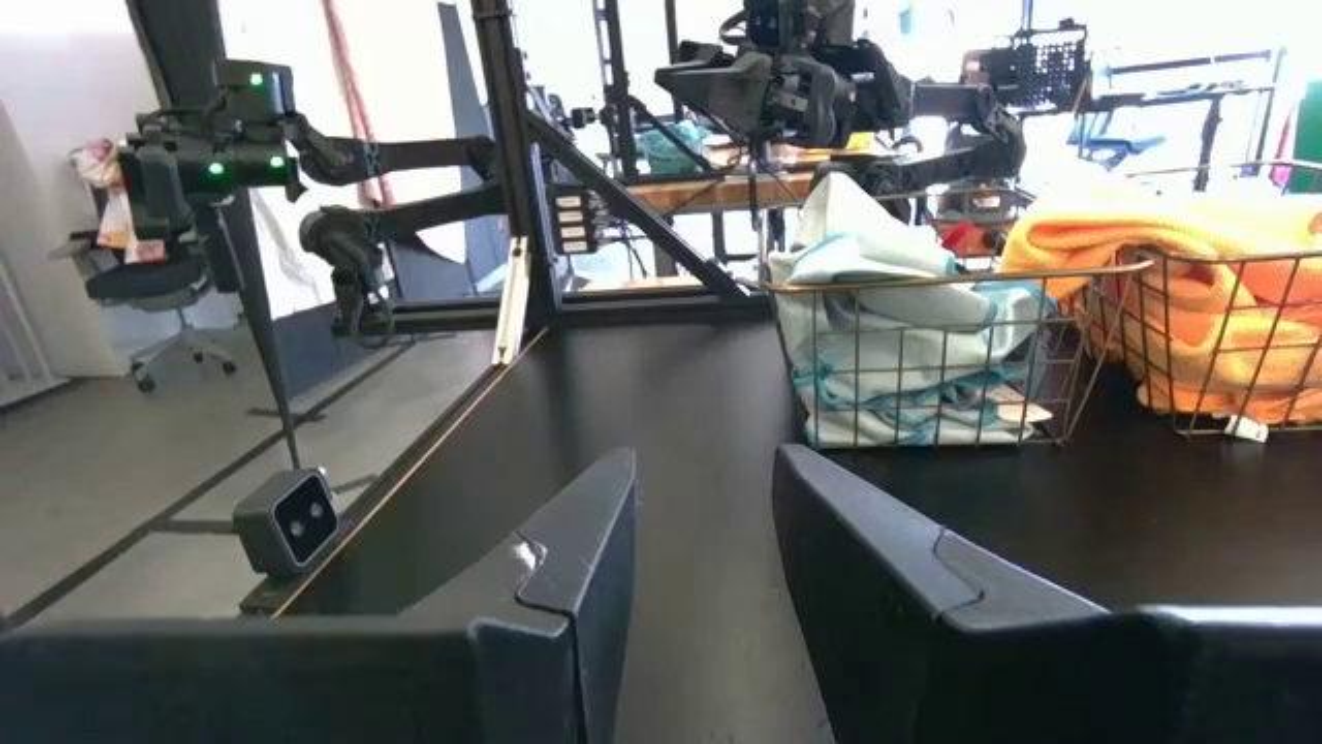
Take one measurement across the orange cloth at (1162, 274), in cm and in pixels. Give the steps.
Physical span ≈ 13.3 cm
Edges: (1161, 411), (1163, 198)
Apparent span = √((1163 − 1161)² + (411 − 198)²) = 213 px
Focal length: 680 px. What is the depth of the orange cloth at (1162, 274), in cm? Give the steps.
Depth = focal length × physical span / apparent span = 680 × 13.3 / 213 = 42.5 cm
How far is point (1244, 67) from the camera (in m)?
4.05
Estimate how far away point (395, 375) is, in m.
3.22
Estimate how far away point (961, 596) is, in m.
0.06
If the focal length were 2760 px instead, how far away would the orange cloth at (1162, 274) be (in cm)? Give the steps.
Depth = focal length × physical span / apparent span = 2760 × 13.3 / 213 = 172.3 cm
